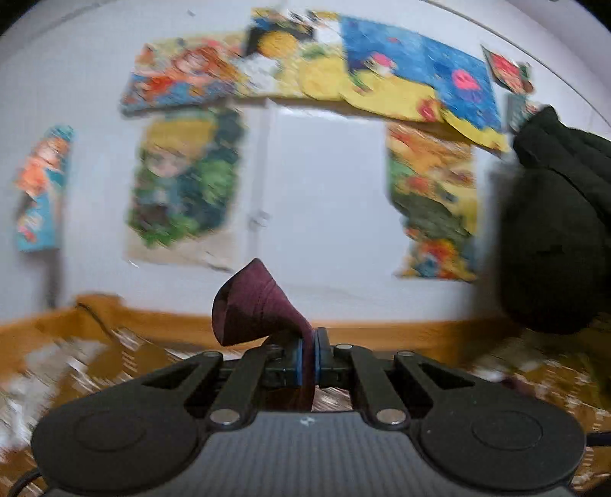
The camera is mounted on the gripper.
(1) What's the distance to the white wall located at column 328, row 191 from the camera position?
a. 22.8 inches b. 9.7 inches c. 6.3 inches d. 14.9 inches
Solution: a.
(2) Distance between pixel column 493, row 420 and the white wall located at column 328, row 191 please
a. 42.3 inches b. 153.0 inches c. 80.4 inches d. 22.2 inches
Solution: d.
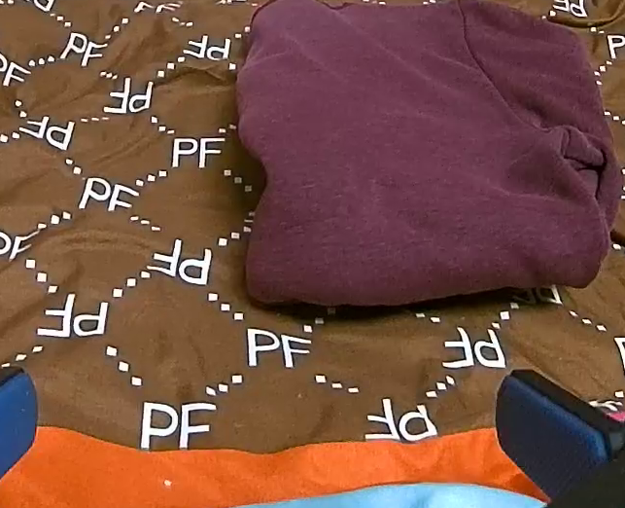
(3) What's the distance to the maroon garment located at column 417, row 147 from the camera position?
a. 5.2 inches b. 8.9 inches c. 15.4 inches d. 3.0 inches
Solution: c.
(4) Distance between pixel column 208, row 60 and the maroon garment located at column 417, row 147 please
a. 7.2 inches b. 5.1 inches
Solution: a.
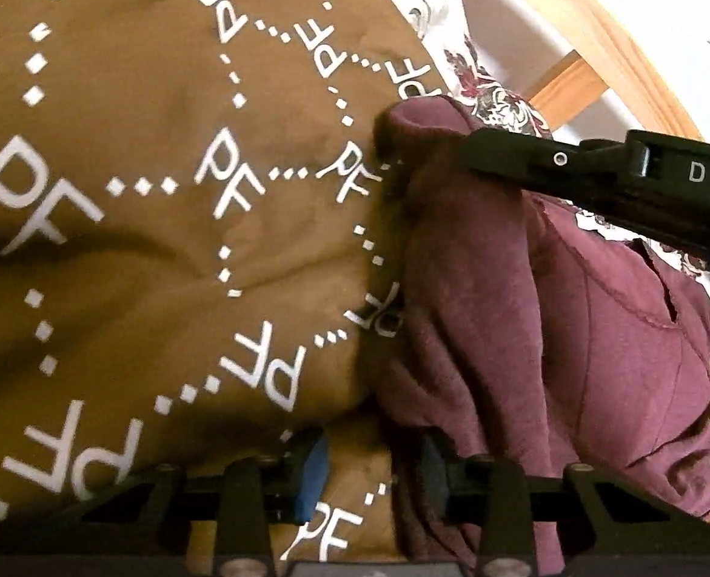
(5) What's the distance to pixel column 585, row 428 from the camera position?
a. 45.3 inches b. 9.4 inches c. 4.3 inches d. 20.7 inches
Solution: b.
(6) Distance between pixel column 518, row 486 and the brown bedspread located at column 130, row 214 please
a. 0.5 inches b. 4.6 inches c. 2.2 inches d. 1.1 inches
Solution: b.
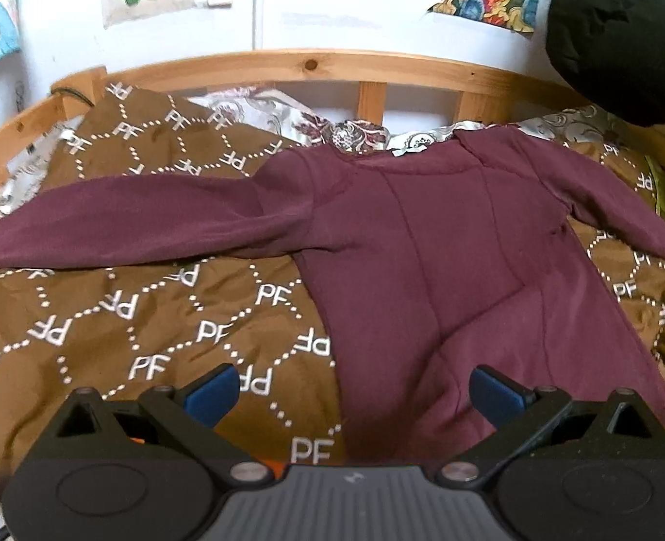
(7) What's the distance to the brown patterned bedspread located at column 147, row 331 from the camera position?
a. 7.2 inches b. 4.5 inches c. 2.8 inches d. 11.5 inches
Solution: d.
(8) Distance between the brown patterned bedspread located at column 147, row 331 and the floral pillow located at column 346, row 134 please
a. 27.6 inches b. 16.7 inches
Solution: b.
